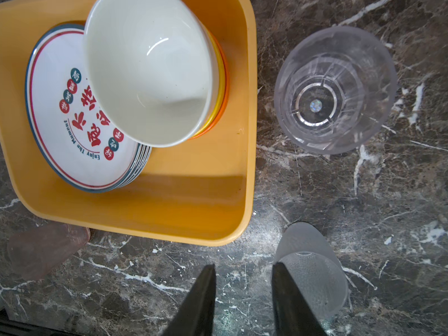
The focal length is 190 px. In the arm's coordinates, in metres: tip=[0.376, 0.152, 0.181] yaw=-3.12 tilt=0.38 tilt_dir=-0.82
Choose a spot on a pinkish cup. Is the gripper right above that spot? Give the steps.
Pinkish cup: at (45, 250)
Where the gripper would land: (274, 182)
Offset right in the image ≈ -0.339 m
Offset up in the image ≈ -0.104 m
Image right, in the arm's axes = (cos(yaw), sin(yaw)) = (cos(-3.12), sin(-3.12)) = (-1.000, -0.022)
Image up, in the arm's axes = (-sin(yaw), cos(yaw)) = (0.022, -1.000)
Move = offset right × image right + offset up × image up = -0.339 × (-1.000, -0.022) + (-0.104) × (0.022, -1.000) = (0.337, 0.111) m
Goal = tip + move = (0.376, 0.152) + (0.337, 0.111) = (0.713, 0.263) m
Distance to move = √(0.337² + 0.111²) = 0.355 m
Lined up (within 0.02 m)? 0.355 ≥ 0.02, so no
